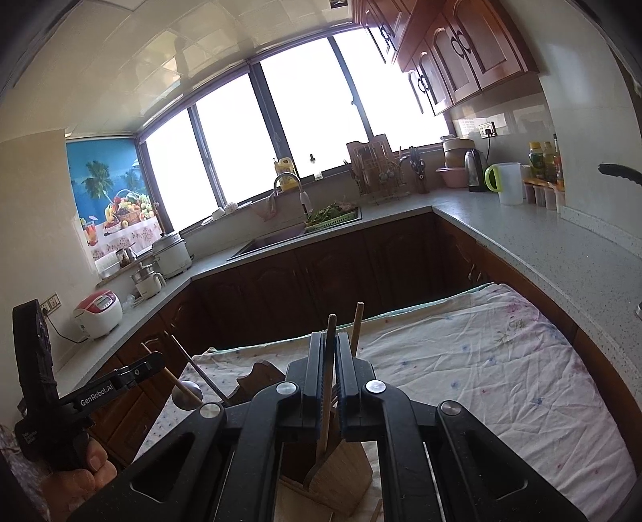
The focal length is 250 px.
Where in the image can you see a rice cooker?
(98, 313)

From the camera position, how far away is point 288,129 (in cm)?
165.2

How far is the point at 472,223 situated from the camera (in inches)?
27.13

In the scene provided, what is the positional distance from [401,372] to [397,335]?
0.288ft

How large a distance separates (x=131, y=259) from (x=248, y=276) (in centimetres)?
104.4

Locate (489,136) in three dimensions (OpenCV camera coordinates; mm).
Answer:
(957, -813, 1042)

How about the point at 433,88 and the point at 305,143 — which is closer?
the point at 433,88

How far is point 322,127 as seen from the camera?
1620mm

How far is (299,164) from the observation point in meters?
1.736

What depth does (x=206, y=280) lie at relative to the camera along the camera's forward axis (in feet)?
4.485

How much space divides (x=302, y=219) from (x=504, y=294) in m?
1.460

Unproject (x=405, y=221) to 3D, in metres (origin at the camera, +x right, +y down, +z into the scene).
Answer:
(0.372, -0.256, 1.110)

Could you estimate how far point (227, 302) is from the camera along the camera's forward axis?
141.7 cm

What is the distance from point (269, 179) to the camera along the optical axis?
1837mm

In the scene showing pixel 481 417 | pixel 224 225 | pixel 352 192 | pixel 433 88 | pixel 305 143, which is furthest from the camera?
pixel 224 225

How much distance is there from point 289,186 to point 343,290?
0.826m

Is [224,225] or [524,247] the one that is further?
[224,225]

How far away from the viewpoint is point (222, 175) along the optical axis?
1859 mm
